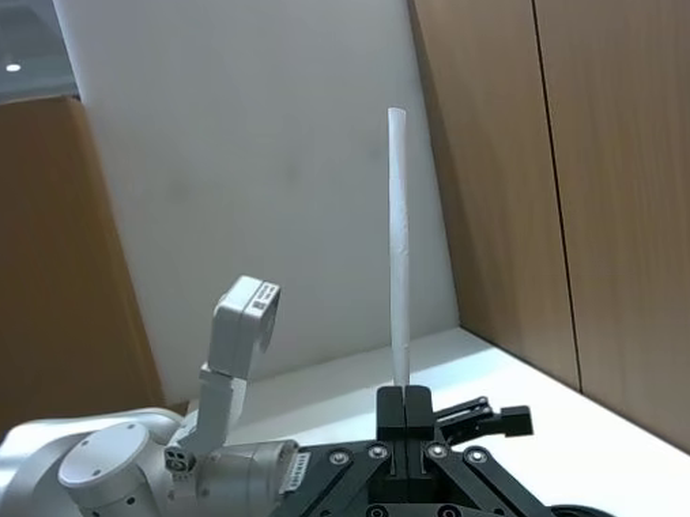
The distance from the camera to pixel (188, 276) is 87.7 cm.
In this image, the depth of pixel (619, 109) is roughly 48.6 cm.
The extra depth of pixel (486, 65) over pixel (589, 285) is 10.4 cm.
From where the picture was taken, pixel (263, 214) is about 88.5 cm away.
